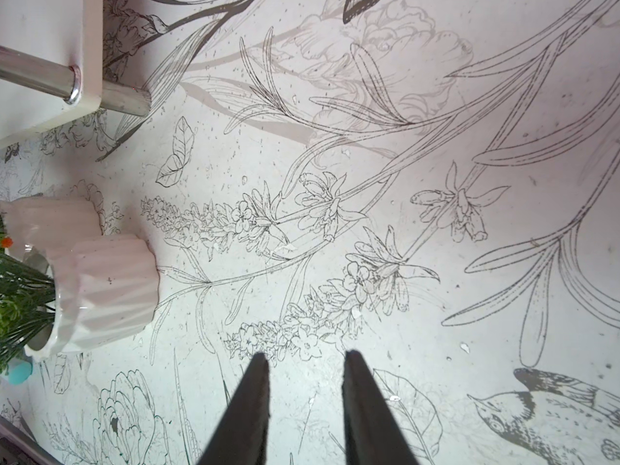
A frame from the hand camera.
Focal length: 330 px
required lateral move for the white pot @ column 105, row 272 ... Left.
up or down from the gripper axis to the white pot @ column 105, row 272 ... Down.
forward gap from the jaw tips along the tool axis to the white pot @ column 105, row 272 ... 149 millimeters.
